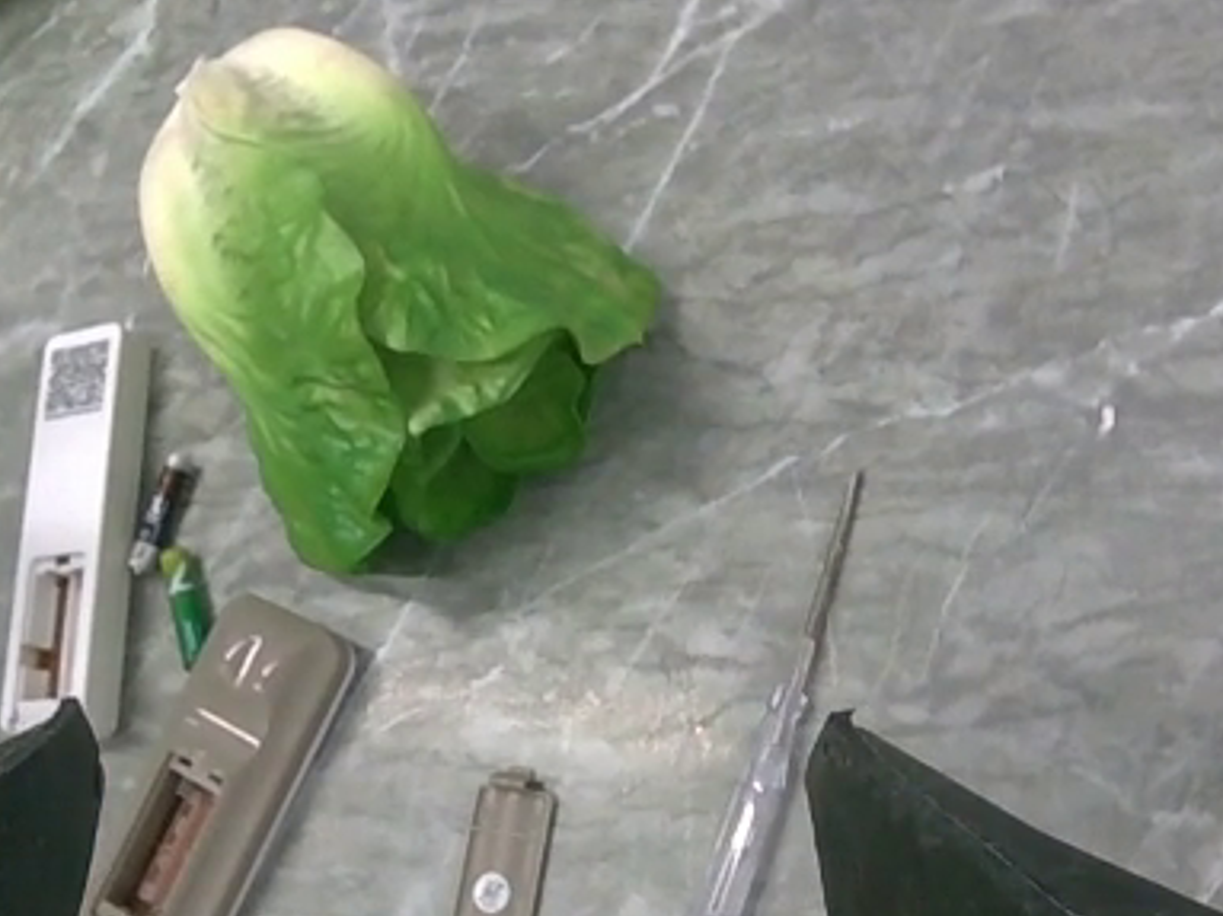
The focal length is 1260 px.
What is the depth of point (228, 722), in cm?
38.4
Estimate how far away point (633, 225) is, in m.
0.407
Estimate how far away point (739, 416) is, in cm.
37.5
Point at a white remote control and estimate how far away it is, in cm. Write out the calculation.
Pixel: (75, 525)
Edge pixels: (23, 523), (134, 536)
Size in pixels = √((134 − 23)² + (536 − 523)²) = 112 px
Actual size ≈ 3.9 cm
Depth = focal length × actual size ÷ size in pixels = 1260 × 3.9 ÷ 112 = 43.9 cm
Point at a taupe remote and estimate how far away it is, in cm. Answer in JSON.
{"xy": [209, 802], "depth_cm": 38.4}
